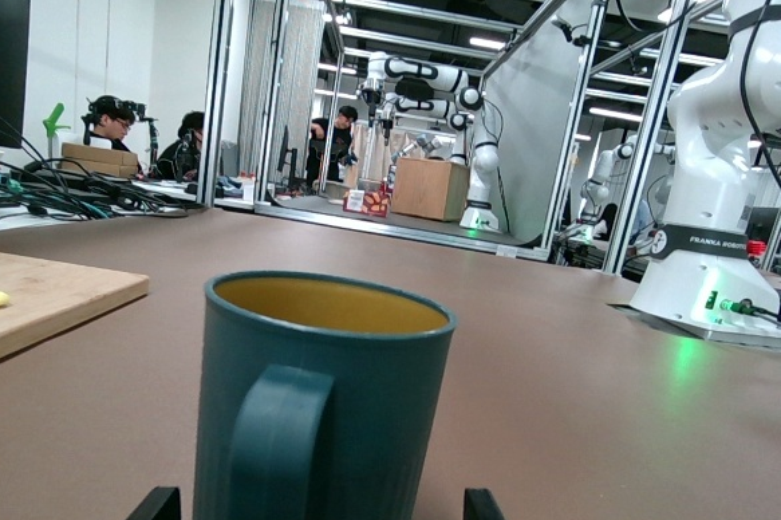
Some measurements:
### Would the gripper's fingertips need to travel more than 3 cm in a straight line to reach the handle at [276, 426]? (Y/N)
Y

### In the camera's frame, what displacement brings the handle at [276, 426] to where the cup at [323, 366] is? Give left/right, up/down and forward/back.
0.9 cm right; 1.2 cm up; 1.5 cm forward

